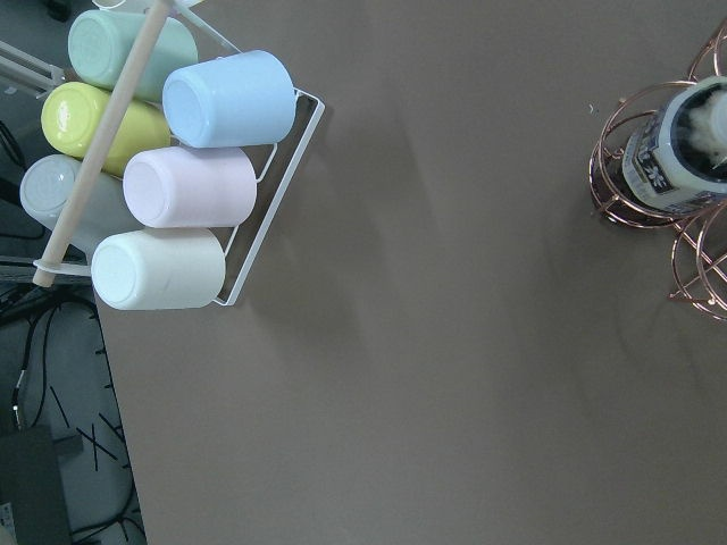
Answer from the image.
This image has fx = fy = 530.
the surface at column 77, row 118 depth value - 41.7 centimeters
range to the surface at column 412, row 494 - 48.9 centimeters
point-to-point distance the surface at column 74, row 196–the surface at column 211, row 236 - 10.8 centimeters
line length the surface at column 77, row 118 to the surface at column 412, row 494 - 43.1 centimeters
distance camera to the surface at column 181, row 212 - 40.6 centimeters
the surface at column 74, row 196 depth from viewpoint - 40.1 centimeters
